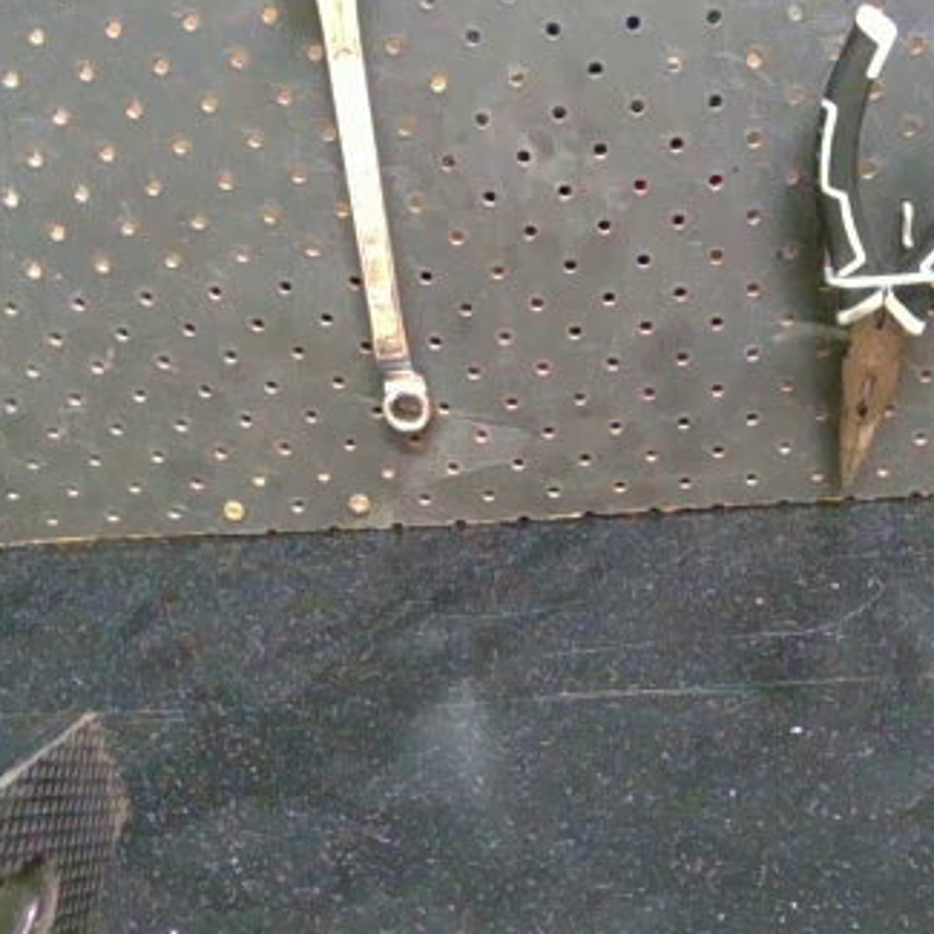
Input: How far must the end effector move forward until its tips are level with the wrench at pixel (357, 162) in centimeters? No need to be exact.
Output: Roughly 25 cm.
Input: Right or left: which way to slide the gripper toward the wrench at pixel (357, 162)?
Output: Left.
